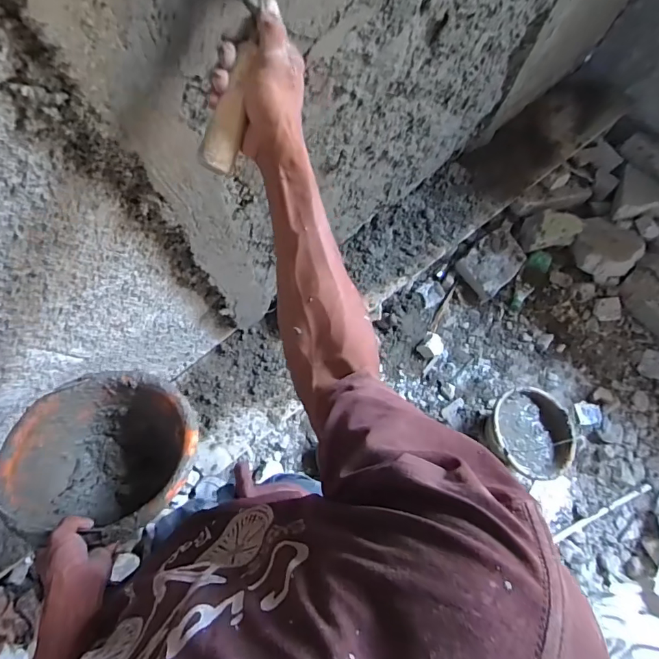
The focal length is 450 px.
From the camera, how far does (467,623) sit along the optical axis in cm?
18.9

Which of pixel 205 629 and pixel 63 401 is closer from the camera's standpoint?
pixel 205 629

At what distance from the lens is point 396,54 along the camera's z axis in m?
0.696

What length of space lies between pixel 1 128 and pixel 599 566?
6.052 feet

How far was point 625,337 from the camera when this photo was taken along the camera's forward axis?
159.2cm

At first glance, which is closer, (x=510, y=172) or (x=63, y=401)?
(x=63, y=401)

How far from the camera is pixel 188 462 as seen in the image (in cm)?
64.7

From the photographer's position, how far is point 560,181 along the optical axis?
1.545 metres

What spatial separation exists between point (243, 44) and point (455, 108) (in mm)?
839

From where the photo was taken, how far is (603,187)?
1.612m

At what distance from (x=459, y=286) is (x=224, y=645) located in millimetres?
1487

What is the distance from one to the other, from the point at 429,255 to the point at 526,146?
1.687 ft

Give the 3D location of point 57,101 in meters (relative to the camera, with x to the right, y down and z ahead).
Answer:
(-0.243, -0.204, 0.405)

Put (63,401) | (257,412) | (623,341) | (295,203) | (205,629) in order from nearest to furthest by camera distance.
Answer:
(205,629) → (295,203) → (63,401) → (257,412) → (623,341)

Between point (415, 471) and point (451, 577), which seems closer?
point (451, 577)

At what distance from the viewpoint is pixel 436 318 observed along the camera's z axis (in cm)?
158.9

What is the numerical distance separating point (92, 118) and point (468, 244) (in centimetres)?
135.7

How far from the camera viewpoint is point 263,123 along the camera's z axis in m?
0.401

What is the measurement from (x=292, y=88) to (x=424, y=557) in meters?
0.373

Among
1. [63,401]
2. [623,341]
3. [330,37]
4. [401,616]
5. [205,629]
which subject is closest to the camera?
[401,616]

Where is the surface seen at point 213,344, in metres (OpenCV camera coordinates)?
(-0.368, 0.047, 1.437)

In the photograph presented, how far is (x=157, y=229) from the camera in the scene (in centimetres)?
69.1

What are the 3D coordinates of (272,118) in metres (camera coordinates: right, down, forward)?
(-0.050, -0.183, 0.393)
